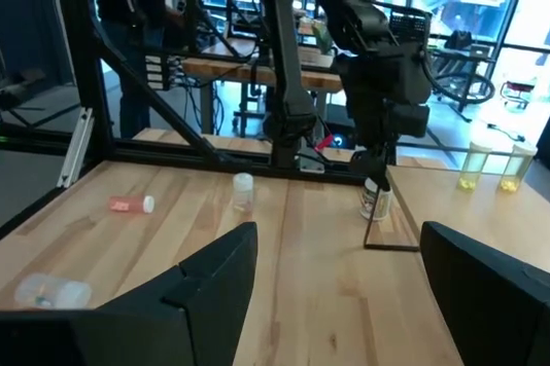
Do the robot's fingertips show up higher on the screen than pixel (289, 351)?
yes
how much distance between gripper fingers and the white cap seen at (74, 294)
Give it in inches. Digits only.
15.2
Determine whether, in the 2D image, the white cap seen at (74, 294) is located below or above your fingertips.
below
